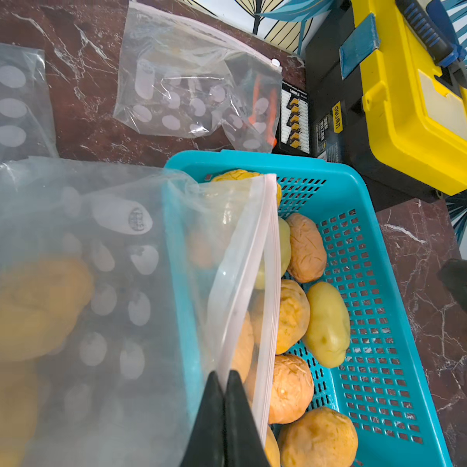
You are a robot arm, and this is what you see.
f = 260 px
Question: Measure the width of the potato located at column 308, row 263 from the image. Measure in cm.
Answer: Approximately 4.3 centimetres.

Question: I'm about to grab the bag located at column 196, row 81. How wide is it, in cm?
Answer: Close to 25.2 centimetres.

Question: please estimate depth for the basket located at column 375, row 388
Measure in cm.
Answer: Looks like 31.0 centimetres.

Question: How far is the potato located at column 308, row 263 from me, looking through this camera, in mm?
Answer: I'd say 328 millimetres.

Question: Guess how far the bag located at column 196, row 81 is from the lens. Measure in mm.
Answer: That's 403 millimetres.

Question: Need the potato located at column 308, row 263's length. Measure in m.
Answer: Looks like 0.080 metres.

